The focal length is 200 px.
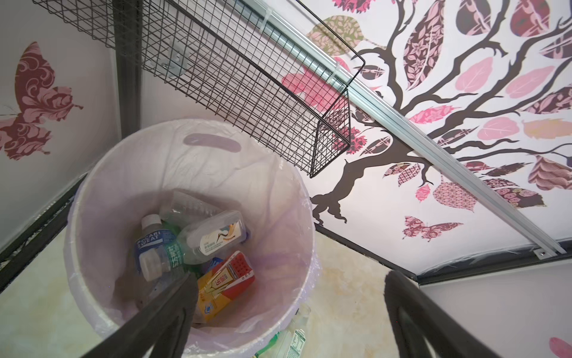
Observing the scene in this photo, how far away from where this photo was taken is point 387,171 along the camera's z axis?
54.3cm

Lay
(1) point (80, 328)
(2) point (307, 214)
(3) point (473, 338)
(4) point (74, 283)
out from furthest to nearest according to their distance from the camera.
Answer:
(1) point (80, 328)
(2) point (307, 214)
(4) point (74, 283)
(3) point (473, 338)

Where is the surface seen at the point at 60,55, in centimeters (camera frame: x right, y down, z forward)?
(-33.8, -15.6, 29.3)

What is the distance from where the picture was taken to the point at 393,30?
32.2 centimetres

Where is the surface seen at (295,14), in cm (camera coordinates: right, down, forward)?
(0.9, -23.8, 32.7)

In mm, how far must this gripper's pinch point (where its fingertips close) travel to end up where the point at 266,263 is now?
273

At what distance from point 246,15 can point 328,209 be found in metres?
0.560

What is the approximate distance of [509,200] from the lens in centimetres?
53.4

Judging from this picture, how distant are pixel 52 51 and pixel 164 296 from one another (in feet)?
1.336

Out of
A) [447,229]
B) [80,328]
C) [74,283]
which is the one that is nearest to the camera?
[74,283]

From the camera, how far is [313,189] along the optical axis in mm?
636

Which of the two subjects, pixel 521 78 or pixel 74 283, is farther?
pixel 521 78

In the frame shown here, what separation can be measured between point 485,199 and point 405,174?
7.27 inches

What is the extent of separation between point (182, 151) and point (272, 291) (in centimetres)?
23.9

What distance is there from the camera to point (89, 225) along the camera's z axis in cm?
18.5

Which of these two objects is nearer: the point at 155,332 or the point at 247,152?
the point at 155,332

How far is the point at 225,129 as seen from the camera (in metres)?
0.313

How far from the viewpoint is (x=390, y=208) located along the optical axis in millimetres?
649

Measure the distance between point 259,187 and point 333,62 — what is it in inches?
9.63

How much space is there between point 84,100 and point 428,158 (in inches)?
27.20

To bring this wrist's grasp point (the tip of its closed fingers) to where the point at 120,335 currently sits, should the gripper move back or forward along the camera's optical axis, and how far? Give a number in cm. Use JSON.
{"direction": "back", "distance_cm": 3.5}

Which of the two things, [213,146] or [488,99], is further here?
[488,99]

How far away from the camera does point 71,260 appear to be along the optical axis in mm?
151

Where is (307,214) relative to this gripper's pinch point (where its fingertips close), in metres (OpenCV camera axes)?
(0.029, 0.011, 0.210)

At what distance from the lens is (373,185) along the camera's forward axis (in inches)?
23.14

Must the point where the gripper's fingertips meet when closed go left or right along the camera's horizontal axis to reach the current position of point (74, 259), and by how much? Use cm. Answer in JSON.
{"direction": "left", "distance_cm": 16.2}

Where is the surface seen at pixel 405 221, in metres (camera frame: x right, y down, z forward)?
(0.398, 0.163, 0.683)
